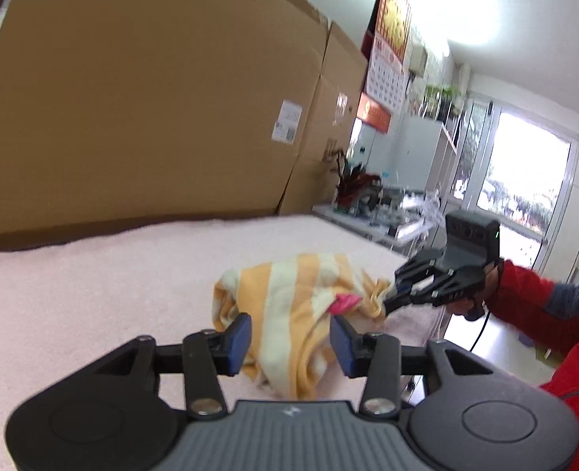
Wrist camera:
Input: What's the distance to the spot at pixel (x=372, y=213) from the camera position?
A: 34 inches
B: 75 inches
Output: A
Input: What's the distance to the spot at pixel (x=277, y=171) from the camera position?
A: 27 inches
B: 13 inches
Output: A
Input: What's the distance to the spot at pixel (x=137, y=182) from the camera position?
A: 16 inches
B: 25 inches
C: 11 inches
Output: A
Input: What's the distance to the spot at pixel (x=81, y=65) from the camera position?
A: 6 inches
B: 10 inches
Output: B
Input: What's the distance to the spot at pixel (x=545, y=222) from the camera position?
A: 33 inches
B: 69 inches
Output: B
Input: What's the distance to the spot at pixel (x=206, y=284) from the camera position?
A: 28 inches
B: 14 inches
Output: B
